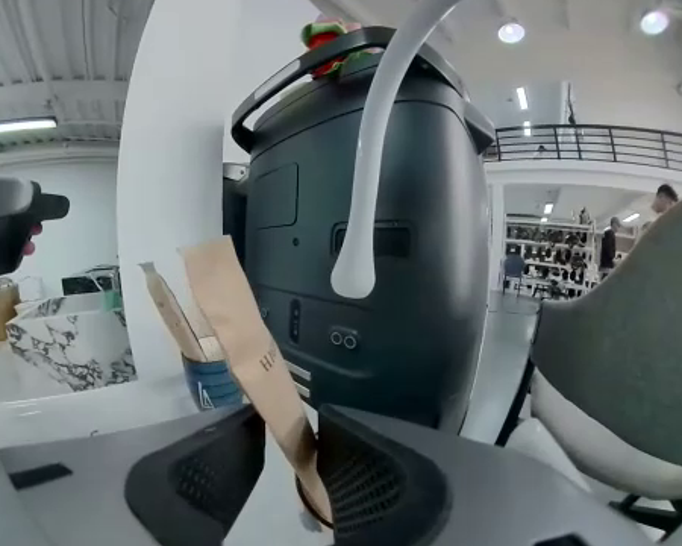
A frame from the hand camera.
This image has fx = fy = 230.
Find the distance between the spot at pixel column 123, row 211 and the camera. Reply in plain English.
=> The camera is separated from the spot at pixel column 123, row 211 by 0.332 metres.
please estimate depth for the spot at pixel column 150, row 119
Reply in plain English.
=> The spot at pixel column 150, row 119 appears at a camera distance of 0.344 metres.
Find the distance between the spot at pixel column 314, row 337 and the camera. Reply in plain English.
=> The depth of the spot at pixel column 314, row 337 is 0.413 metres.
